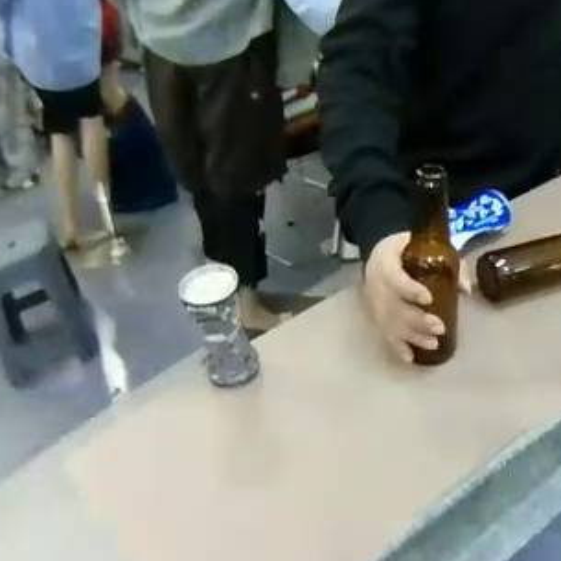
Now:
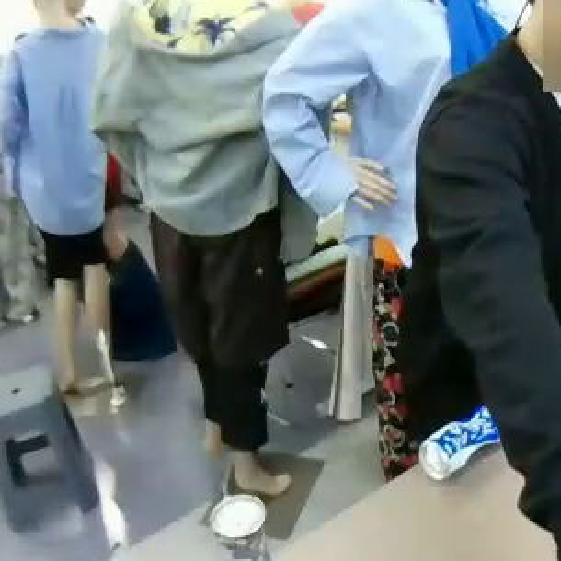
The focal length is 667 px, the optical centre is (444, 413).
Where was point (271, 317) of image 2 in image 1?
[268, 144]
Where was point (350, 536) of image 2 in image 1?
[335, 318]
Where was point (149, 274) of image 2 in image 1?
[148, 125]
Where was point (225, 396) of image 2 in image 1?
[222, 228]
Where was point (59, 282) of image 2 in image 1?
[56, 139]
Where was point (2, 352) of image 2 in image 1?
[2, 218]
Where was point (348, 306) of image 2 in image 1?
hidden
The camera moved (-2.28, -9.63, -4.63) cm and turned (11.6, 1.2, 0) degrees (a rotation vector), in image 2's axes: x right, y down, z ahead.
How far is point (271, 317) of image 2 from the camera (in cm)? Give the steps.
Match in image 1: (268, 144)
Lens distortion: too large to triangulate
Depth by eye ≈ 162.2 cm
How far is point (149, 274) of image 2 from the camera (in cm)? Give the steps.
Match in image 1: (148, 125)
Lens distortion: too large to triangulate
Depth by eye ≈ 262.8 cm
